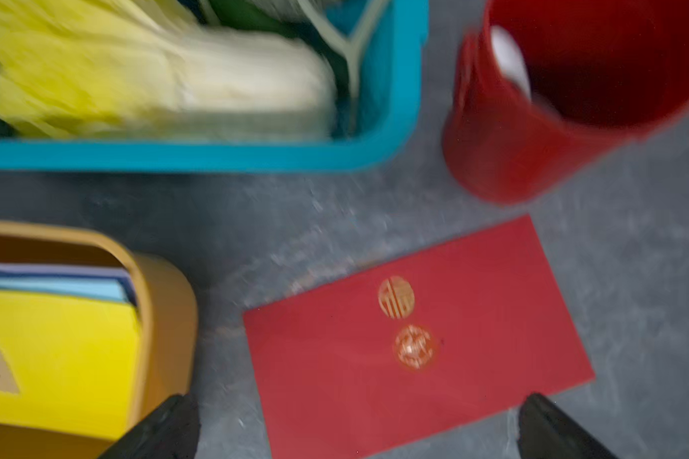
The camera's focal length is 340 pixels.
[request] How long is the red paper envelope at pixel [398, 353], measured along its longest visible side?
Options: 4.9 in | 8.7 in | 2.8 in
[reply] 8.7 in
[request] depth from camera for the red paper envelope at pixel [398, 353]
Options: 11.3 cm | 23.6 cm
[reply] 23.6 cm
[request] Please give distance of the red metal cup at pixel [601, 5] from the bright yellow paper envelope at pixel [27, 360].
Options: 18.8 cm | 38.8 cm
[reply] 38.8 cm
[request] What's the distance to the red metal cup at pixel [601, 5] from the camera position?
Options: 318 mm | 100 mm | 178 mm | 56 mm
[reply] 178 mm
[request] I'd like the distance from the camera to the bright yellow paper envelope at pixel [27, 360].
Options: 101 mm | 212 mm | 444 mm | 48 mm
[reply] 212 mm
